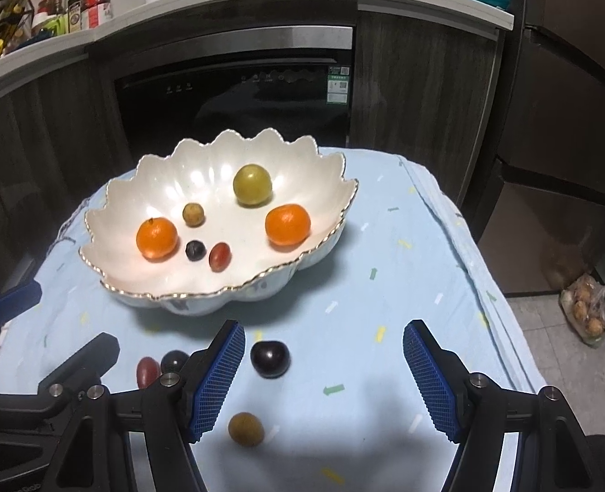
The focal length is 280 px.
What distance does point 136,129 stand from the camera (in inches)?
23.27

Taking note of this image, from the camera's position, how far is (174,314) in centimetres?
22.4

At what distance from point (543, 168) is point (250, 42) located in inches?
27.71

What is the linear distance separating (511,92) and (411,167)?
0.348 m

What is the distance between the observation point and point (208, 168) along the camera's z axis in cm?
35.6

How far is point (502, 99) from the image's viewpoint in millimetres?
435

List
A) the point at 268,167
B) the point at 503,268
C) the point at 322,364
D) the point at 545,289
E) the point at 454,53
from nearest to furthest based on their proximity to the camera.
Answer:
the point at 322,364
the point at 268,167
the point at 454,53
the point at 503,268
the point at 545,289

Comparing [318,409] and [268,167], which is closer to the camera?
[318,409]

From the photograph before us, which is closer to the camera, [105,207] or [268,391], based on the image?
[268,391]

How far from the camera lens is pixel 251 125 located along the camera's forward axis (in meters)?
0.587

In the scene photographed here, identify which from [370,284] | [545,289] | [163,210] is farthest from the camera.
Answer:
[545,289]

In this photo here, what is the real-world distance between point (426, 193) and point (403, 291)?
0.561 feet

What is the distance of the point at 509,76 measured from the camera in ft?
1.272

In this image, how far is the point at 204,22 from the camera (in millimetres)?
415

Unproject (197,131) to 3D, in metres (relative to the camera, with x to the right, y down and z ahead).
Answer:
(-0.256, -0.274, 0.599)

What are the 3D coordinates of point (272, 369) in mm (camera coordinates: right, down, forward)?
(-21, 83, 175)

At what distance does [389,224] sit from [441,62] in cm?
42.6

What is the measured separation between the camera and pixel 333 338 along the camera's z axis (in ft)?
0.673

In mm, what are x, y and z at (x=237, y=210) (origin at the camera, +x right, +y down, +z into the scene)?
(-77, -42, 323)

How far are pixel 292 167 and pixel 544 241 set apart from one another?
2.407 ft

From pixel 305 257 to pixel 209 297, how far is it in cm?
7.2

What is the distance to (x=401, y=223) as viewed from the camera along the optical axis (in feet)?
0.993

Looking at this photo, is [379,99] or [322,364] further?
[379,99]
